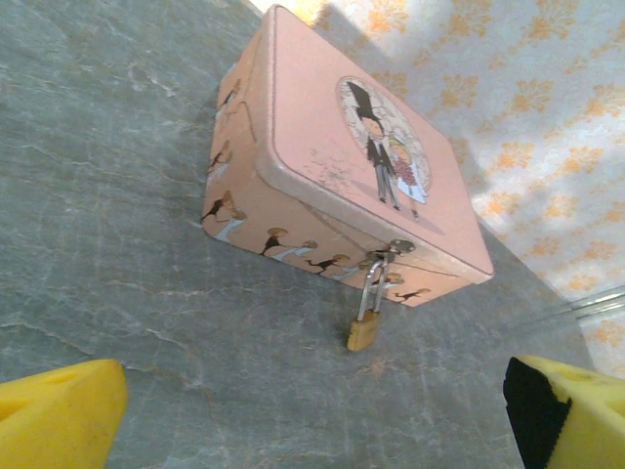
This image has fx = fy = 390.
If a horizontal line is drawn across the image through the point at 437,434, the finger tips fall above it.
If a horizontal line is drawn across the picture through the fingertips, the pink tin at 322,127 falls above it.
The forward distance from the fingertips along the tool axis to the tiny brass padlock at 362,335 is 16.1cm.
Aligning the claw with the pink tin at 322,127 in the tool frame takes 0.6cm right and 2.5cm up.
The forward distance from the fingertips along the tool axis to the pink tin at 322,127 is 19.2cm.
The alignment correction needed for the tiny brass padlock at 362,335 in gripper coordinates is 3.8cm right and 12.4cm down.
